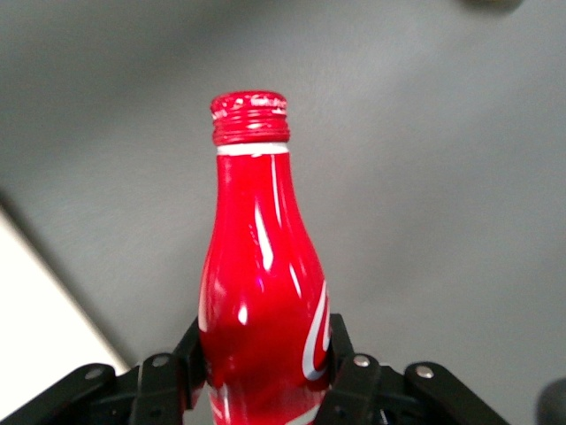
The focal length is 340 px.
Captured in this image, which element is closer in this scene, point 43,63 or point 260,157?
point 260,157

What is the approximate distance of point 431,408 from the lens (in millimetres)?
88

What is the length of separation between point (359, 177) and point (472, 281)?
0.166m

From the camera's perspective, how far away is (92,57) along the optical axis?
0.299m

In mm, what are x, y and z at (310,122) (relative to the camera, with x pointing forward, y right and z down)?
(321, 22, -85)

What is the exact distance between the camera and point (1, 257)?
310 mm

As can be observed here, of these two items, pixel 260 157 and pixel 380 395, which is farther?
pixel 260 157

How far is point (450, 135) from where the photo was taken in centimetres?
33.4

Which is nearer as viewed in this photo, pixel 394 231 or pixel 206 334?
pixel 206 334

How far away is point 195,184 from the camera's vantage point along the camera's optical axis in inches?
12.60

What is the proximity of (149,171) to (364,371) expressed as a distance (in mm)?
276

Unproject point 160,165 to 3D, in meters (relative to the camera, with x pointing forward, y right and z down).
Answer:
(0.315, -0.117, -0.044)

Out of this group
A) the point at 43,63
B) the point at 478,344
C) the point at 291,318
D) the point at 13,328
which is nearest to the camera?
the point at 291,318

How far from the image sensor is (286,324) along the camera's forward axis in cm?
12.1

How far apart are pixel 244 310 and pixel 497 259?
1.095 ft

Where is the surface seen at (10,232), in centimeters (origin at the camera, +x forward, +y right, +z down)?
(30.8, -25.3, 1.8)

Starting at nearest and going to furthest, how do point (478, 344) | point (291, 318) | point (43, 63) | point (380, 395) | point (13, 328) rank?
point (380, 395), point (291, 318), point (43, 63), point (13, 328), point (478, 344)

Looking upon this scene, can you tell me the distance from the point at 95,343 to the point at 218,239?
28.0cm

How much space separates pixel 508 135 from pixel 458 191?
75 mm

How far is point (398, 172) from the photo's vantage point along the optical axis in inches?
13.17

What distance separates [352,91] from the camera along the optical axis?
1.053 ft

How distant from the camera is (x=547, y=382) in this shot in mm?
381

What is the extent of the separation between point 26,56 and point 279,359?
340 millimetres
